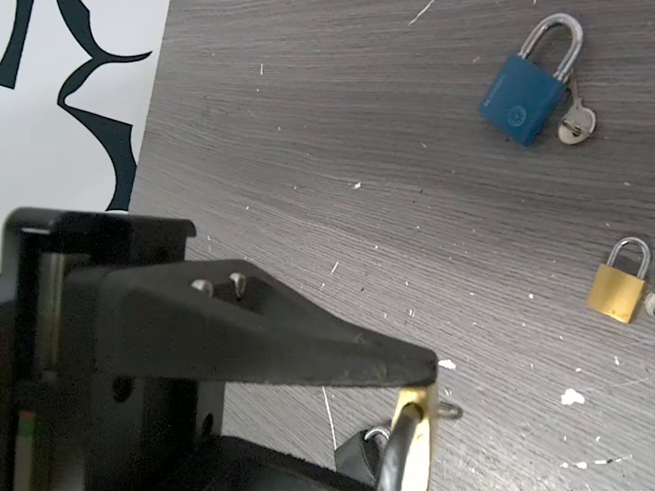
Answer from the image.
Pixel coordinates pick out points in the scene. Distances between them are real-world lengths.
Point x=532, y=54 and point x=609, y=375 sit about 16 centimetres from each other.
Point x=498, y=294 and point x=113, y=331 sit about 20 centimetres from each other.
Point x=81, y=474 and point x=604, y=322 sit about 21 centimetres from each other.
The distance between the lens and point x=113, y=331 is 12 centimetres.
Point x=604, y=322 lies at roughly 22 centimetres from the camera.
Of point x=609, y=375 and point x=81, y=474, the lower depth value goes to point x=81, y=474.
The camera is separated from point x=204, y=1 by 58 centimetres.
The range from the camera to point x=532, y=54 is 27 centimetres.
